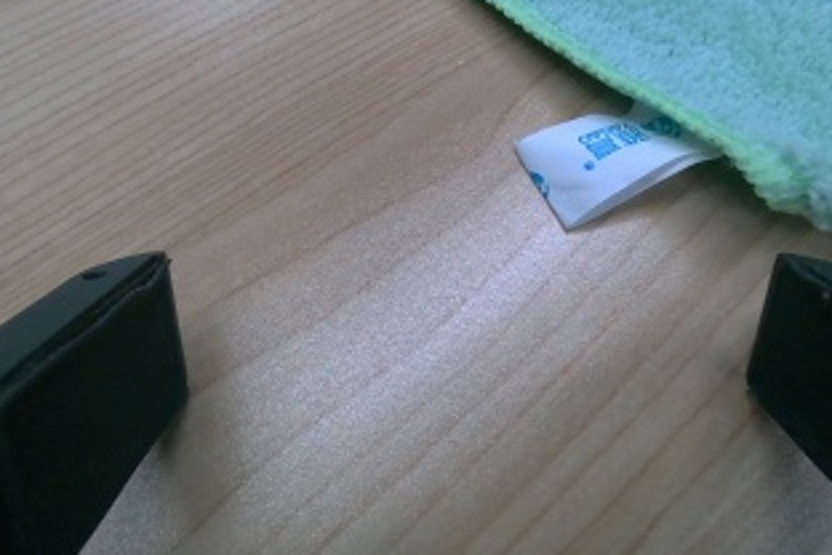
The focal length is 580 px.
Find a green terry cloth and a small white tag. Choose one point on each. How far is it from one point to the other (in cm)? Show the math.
Green terry cloth: at (817, 62), depth ≈ 12.0 cm
Small white tag: at (596, 158), depth ≈ 10.7 cm
Gap across the image ≈ 5.5 cm
Depth gap = 12.0 − 10.7 = 1.3 cm
Total distance = √(gap across the image² + depth gap²) = √(5.5² + 1.3²) = 5.7 cm
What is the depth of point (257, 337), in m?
0.099
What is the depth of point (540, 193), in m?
0.111
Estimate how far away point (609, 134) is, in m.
0.110
